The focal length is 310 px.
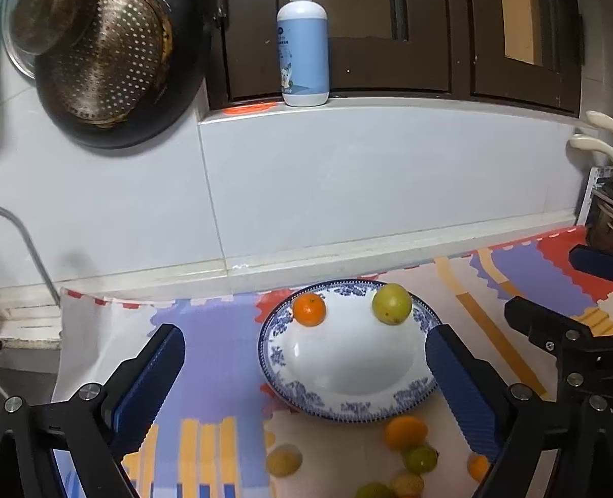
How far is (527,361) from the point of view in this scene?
28.9 centimetres

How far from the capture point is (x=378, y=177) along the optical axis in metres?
0.394

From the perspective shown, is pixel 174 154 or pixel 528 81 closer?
pixel 174 154

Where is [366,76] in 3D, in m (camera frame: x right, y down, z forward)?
(0.085, -0.241, 0.385)

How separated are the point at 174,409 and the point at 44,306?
332mm

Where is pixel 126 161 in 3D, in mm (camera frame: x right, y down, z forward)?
(-219, -106, 324)

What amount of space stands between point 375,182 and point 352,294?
0.153 metres

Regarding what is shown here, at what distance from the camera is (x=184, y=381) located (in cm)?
31.4

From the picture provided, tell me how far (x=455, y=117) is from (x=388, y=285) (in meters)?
0.245

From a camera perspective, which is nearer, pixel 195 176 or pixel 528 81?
pixel 195 176

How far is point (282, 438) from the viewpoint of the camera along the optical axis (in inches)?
10.02

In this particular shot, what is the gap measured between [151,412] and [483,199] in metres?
0.511

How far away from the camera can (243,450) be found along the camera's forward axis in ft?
0.799

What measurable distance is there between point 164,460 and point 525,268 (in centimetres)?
57.4

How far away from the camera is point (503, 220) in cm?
47.2

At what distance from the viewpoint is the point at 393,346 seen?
341 millimetres

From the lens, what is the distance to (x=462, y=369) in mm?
79

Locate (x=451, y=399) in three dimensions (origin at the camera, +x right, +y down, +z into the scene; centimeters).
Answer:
(4.6, 4.8, 8.3)

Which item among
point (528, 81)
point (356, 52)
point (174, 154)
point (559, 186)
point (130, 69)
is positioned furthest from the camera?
point (559, 186)

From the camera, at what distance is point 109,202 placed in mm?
345

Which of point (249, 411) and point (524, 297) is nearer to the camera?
point (249, 411)

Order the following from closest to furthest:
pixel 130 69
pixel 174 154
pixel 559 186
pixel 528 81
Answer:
pixel 130 69 → pixel 174 154 → pixel 528 81 → pixel 559 186

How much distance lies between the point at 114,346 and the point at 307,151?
365 mm
